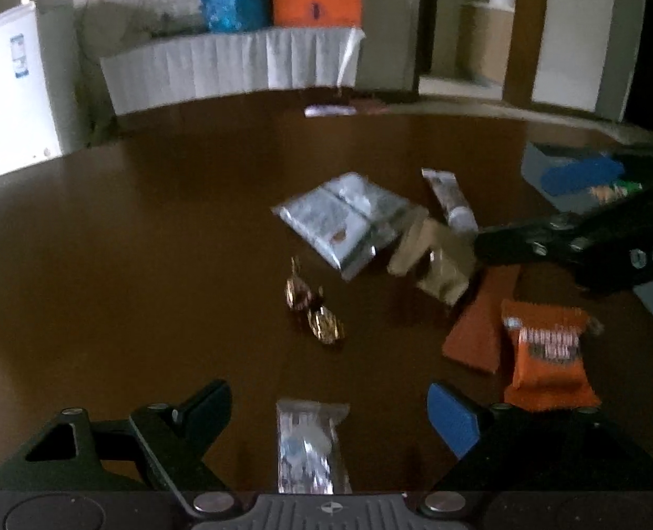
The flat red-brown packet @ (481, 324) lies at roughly 23.2 centimetres from the camera.
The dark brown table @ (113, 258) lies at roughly 29.5 centimetres from the camera.
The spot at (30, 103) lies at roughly 133.2 centimetres from the camera.
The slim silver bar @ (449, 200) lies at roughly 32.9 centimetres from the camera.
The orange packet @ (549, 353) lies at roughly 18.9 centimetres from the camera.
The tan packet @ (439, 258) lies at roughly 24.4 centimetres from the camera.
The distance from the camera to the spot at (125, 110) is 171.0 centimetres.
